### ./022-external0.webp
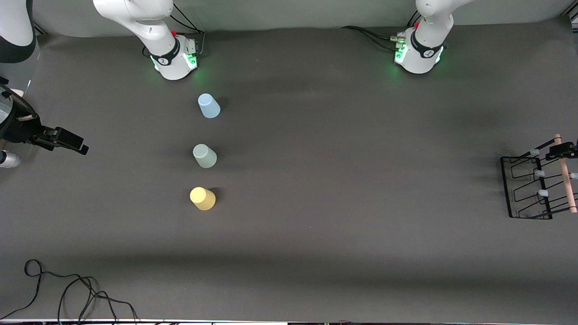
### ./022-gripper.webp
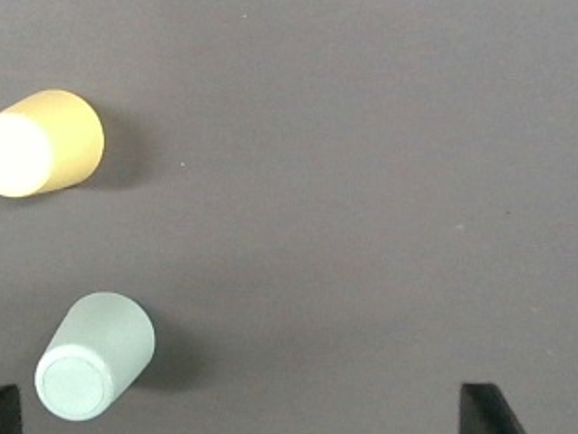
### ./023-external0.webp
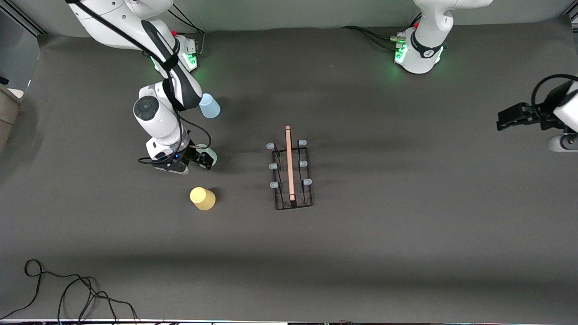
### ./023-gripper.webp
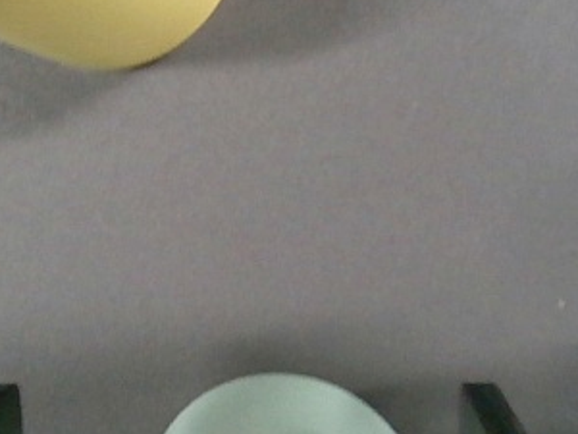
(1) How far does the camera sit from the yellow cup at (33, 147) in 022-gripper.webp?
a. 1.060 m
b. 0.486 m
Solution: b
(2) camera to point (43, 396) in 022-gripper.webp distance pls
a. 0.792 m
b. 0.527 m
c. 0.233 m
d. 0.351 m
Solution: b
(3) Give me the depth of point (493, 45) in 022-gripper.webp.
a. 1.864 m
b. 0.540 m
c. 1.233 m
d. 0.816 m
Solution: b
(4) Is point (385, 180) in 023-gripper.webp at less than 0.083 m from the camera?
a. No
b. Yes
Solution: a
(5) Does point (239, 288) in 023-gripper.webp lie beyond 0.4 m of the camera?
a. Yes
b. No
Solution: b
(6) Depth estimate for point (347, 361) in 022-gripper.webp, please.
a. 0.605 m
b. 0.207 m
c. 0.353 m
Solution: a
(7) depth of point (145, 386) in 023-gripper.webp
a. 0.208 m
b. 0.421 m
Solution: a
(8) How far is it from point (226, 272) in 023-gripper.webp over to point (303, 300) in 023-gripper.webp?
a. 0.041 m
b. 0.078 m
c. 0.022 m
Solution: c
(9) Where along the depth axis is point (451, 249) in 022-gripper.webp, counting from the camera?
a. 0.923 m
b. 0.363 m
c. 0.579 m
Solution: c
